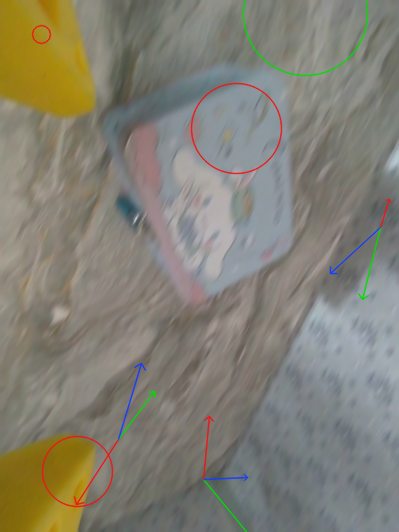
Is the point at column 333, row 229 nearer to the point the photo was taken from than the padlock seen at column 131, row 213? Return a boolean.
False
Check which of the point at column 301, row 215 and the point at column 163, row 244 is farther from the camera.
The point at column 301, row 215
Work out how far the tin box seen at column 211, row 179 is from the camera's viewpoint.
~9.7 in
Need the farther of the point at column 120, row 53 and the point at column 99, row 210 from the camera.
The point at column 99, row 210
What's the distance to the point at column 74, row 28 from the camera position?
~3.0 in
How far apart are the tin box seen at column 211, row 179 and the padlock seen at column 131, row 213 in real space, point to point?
~3.1 in
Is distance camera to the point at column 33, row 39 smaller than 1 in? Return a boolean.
False
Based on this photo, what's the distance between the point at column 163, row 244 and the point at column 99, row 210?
~3.2 in
